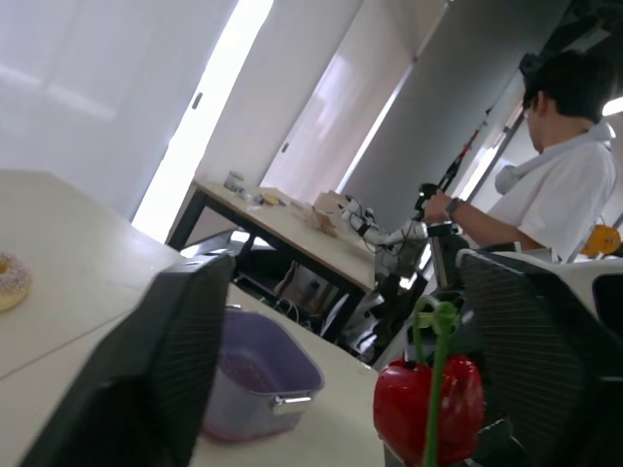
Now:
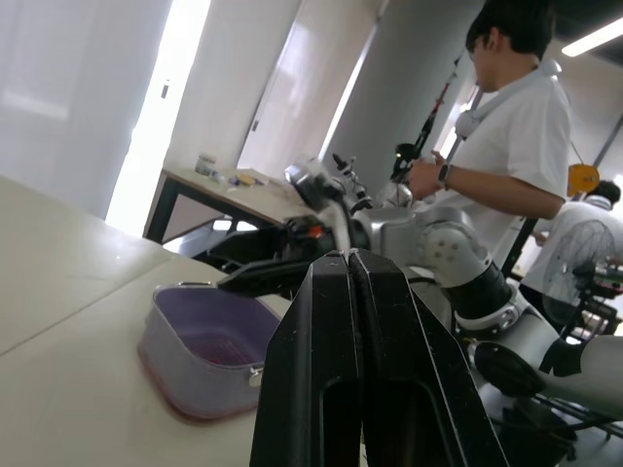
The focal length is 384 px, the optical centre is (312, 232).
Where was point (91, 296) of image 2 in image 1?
[127, 303]
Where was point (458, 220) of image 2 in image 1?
moved
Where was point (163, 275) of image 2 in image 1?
hidden
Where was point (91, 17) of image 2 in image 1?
[152, 34]
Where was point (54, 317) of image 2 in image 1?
[95, 321]
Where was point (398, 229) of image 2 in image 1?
moved
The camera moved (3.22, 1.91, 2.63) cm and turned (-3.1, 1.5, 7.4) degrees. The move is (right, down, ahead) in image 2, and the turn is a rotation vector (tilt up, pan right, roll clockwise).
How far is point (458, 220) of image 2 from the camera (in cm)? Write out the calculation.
Match in image 1: it moved, so can't triangulate
Estimated depth ≈ 34.0 cm
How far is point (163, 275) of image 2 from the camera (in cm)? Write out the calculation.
Match in image 1: hidden, so can't triangulate
Estimated depth ≈ 61.5 cm
